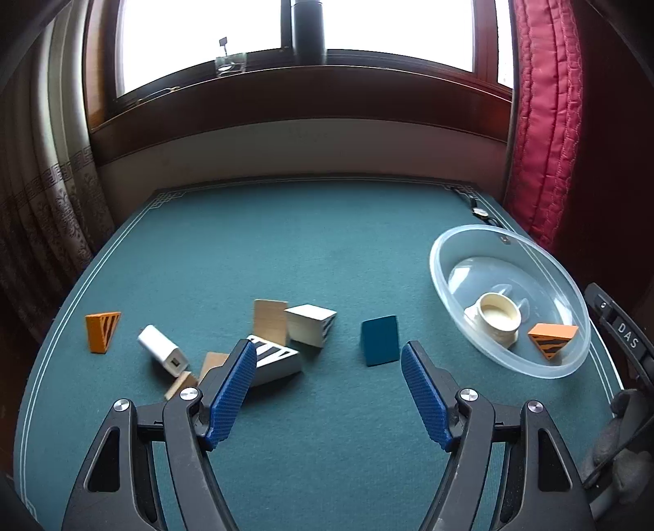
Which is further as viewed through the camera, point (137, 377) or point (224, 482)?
point (137, 377)

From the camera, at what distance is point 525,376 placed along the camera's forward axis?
16.7cm

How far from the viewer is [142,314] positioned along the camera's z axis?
0.733 feet

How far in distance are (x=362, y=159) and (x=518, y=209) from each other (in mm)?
340

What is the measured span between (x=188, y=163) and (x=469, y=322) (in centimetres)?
58.2

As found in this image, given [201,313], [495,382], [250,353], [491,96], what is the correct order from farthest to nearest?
1. [491,96]
2. [201,313]
3. [495,382]
4. [250,353]

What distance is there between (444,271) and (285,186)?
12.64 inches

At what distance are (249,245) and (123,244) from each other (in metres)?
0.253

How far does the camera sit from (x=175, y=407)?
0.063m

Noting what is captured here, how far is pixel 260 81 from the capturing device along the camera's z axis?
0.359 meters

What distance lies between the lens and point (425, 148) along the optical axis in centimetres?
45.4

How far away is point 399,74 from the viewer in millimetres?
351

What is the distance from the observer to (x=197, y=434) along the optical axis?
0.187 feet

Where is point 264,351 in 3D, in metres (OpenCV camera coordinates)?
(-0.044, 0.053, 0.169)

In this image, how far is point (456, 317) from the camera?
185 mm

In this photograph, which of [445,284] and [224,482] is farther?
[445,284]

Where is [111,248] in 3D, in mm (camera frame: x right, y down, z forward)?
(-375, -48, 316)

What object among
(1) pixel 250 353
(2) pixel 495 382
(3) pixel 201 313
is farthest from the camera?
(3) pixel 201 313

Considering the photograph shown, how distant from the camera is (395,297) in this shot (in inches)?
9.67

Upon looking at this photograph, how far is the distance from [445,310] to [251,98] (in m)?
0.485

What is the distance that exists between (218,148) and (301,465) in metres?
0.545

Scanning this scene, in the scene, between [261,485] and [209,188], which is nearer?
[261,485]

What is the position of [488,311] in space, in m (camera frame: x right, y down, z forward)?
(0.163, 0.035, 0.215)
